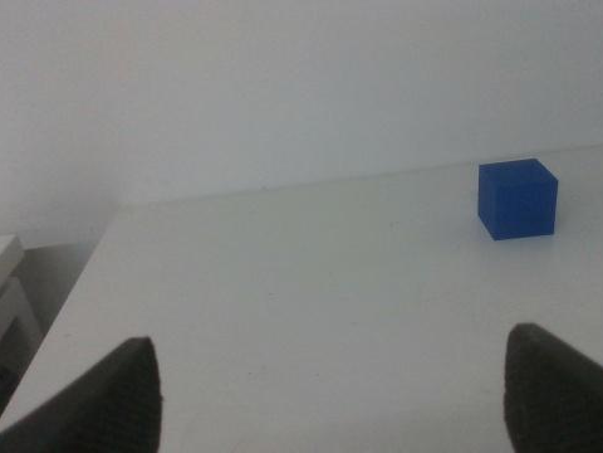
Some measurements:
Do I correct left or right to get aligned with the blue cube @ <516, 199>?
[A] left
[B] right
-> [B] right
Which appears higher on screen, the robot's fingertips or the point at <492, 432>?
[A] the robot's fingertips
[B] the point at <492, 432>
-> [A] the robot's fingertips
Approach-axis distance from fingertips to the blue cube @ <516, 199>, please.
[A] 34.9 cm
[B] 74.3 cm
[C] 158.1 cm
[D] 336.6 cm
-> [A] 34.9 cm
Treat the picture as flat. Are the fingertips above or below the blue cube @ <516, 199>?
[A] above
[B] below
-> [B] below
